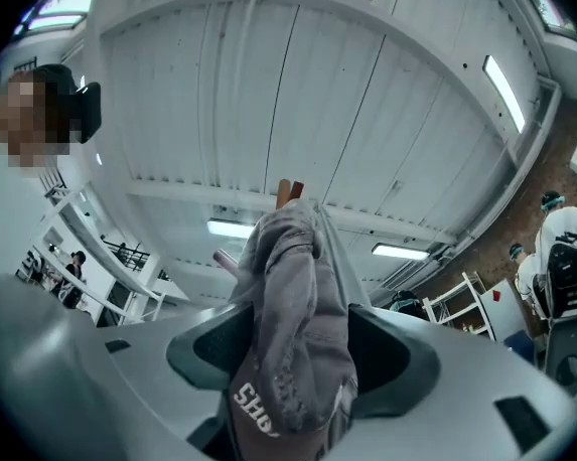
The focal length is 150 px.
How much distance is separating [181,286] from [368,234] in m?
4.79

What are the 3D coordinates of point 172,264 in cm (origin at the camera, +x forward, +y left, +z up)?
(295.2, 258.3, -76.4)

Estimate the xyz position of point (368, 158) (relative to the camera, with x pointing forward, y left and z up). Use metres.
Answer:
(1.382, -0.831, 0.757)

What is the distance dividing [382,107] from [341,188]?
95.6 cm

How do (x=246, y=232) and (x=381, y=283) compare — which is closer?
(x=246, y=232)

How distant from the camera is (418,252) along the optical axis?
1968 mm

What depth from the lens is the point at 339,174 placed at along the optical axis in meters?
1.55

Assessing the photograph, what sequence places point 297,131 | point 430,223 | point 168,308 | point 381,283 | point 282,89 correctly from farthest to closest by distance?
point 168,308
point 381,283
point 430,223
point 297,131
point 282,89

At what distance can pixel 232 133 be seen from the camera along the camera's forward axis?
1.27 metres

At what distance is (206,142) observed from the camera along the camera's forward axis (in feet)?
4.34

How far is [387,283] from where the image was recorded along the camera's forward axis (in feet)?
10.82

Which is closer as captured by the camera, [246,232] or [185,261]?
[246,232]

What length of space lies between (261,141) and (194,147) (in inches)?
28.75

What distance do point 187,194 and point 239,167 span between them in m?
0.72

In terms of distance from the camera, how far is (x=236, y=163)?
150.5cm

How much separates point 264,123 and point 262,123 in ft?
0.06

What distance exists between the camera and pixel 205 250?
2694 millimetres

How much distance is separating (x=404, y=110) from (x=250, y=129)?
149.1cm

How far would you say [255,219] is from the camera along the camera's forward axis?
6.918 ft

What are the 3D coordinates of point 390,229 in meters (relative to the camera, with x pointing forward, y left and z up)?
(1.911, -1.447, -0.002)

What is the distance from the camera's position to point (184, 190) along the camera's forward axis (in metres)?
1.62

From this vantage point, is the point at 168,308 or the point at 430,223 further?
the point at 168,308

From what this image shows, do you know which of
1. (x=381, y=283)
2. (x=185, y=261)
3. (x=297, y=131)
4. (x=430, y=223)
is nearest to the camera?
(x=297, y=131)
